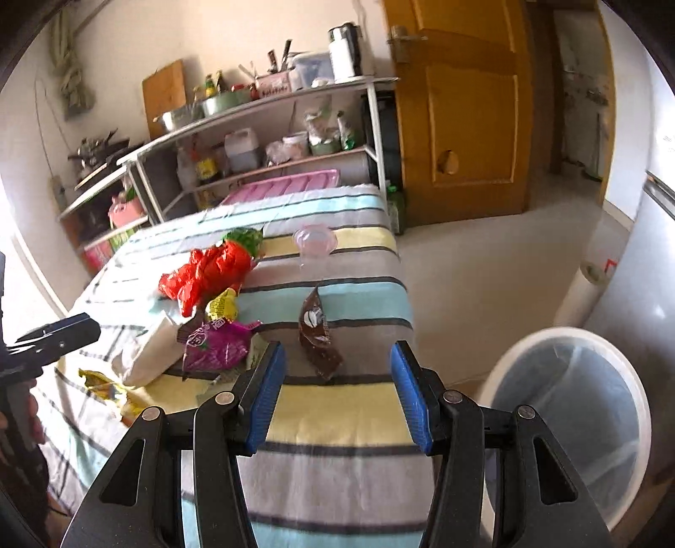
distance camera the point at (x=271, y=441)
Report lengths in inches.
The point at (x=271, y=441) sits about 5.6 inches away.
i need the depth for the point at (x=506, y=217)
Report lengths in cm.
The point at (x=506, y=217) sits about 121.0 centimeters away.
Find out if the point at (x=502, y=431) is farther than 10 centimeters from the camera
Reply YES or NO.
NO
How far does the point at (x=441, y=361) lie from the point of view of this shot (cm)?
70.2 centimeters.
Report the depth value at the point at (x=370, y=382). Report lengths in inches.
About 6.5 inches from the camera.
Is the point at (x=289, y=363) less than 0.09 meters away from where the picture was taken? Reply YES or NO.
NO
